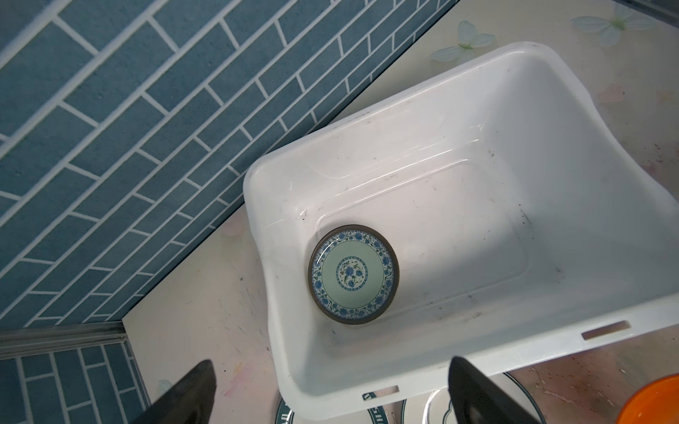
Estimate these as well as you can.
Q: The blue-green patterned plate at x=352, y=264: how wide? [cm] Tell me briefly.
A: I'd estimate 15.0 centimetres.
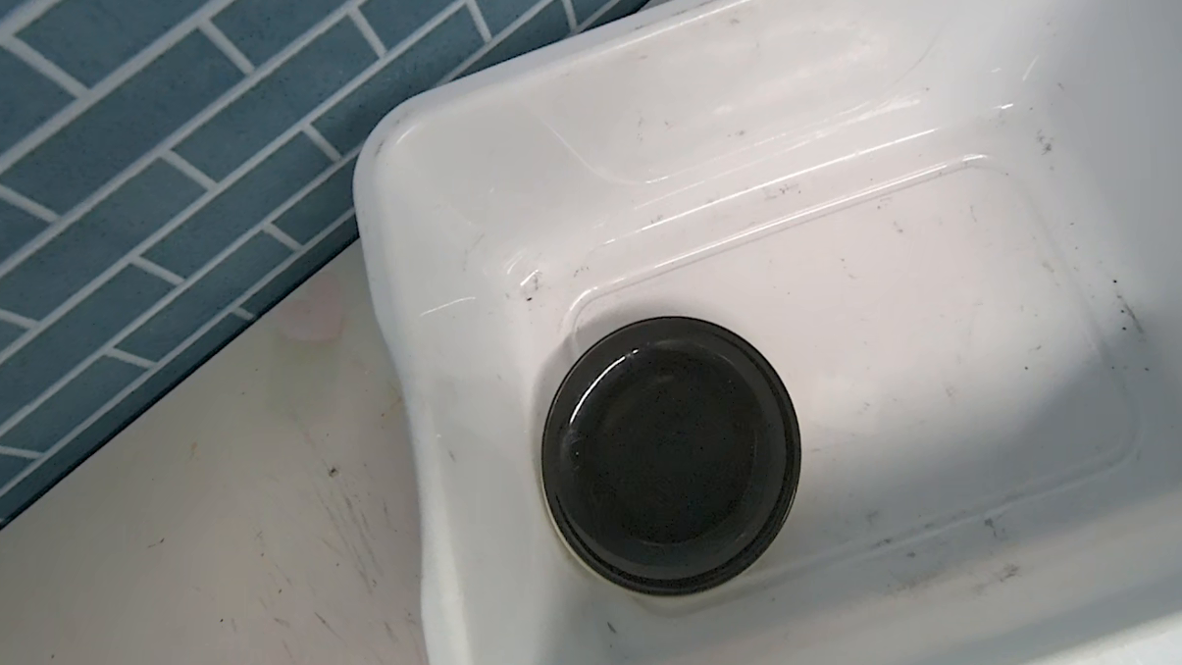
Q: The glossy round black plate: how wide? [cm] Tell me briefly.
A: I'd estimate 14.9 centimetres.
